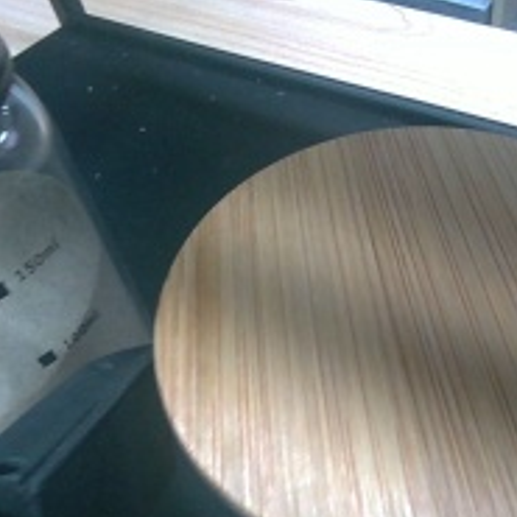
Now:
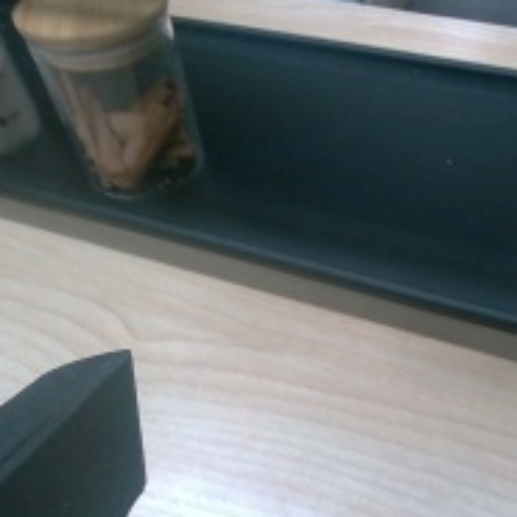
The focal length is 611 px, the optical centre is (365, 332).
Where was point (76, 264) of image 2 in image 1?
out of view
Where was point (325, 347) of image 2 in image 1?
out of view
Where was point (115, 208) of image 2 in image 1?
out of view
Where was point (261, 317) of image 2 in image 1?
out of view
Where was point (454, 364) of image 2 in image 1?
out of view
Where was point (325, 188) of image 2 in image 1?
out of view
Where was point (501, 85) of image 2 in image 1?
out of view
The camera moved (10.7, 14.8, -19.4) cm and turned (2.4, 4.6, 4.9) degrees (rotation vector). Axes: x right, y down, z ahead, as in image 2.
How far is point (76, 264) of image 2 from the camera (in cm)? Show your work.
Match in image 1: out of view, so can't triangulate
Depth ~ 29.7 cm
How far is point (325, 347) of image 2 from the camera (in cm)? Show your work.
Match in image 1: out of view, so can't triangulate
Depth ~ 25.9 cm
